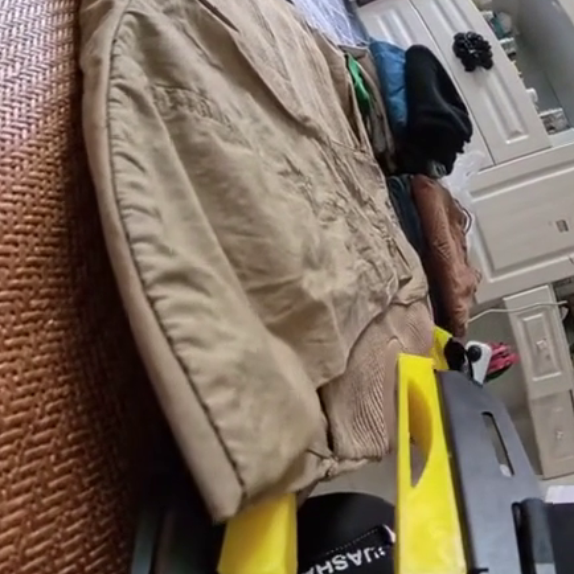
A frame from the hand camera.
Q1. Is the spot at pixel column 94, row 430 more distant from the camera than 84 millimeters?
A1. Yes

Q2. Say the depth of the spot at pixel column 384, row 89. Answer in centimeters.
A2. I'd say 134.2 centimeters.

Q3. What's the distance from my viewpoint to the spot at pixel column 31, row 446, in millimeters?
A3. Its depth is about 137 millimeters.

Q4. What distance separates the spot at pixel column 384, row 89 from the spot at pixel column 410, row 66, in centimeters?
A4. Roughly 14.7 centimeters.

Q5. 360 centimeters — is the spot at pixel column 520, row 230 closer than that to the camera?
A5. Yes

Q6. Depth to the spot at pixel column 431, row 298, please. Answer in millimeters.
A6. Roughly 1331 millimeters.

